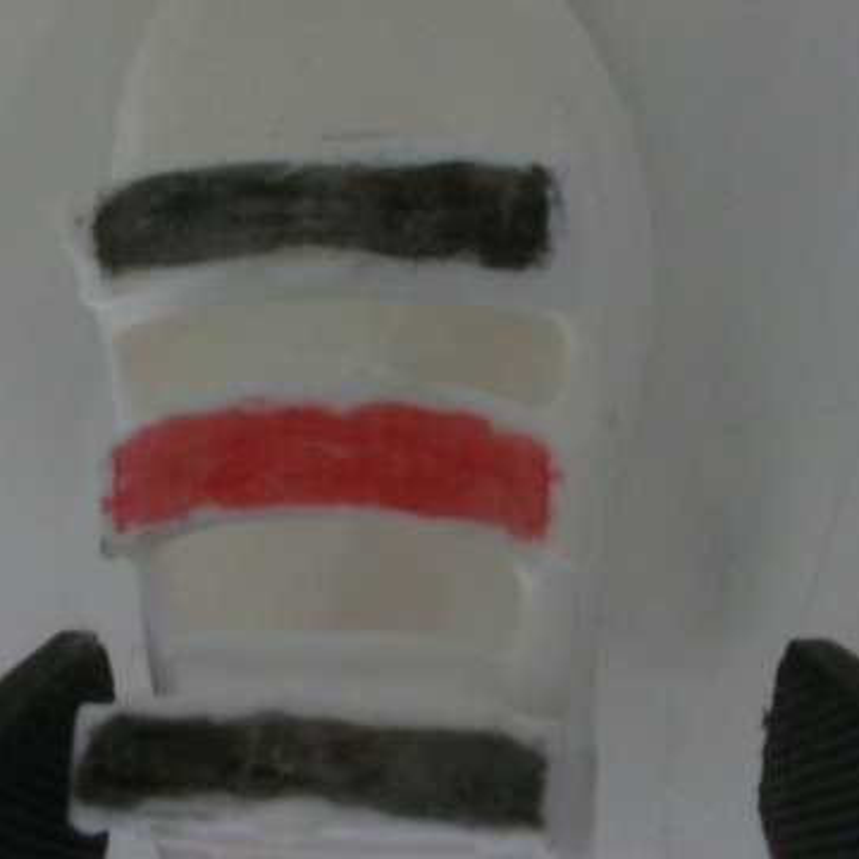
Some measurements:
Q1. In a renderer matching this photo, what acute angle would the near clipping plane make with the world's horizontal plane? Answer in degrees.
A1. 16

